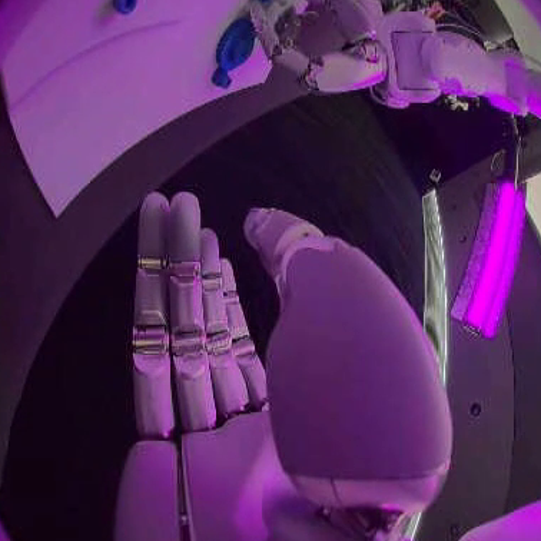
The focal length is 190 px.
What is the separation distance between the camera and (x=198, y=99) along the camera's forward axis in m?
0.218

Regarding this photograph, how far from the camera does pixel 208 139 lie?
0.336m

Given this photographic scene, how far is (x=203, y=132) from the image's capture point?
312 millimetres

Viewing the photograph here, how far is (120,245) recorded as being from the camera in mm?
245

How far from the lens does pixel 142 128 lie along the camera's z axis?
168 millimetres

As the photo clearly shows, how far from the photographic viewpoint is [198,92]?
207mm

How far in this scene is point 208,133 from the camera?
32.6 centimetres

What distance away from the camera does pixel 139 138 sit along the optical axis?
0.572 ft

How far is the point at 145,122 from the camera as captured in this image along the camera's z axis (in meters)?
0.166
